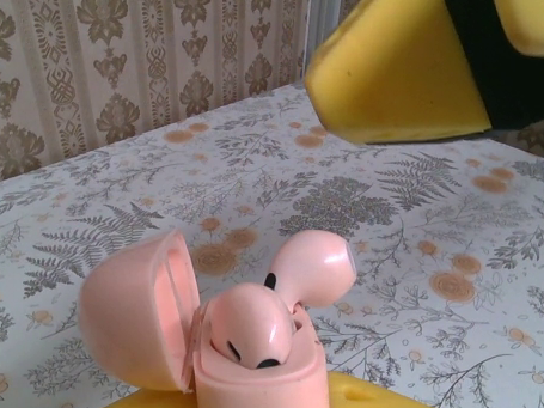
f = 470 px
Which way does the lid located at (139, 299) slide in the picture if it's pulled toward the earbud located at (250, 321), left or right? right
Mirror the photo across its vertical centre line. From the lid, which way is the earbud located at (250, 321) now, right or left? left
